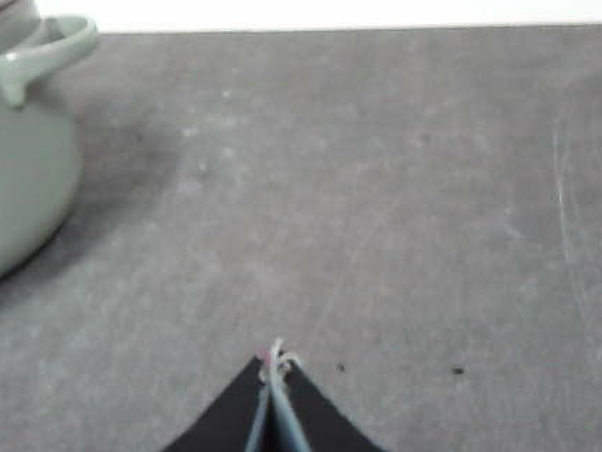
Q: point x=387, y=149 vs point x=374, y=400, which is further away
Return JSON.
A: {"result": "point x=387, y=149"}
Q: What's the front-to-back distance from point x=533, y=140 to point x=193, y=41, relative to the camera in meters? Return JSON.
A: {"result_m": 0.235}
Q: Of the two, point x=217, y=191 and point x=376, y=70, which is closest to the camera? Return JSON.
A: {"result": "point x=217, y=191"}
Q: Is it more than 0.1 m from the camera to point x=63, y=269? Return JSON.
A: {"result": true}
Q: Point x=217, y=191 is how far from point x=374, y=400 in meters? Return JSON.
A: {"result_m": 0.204}
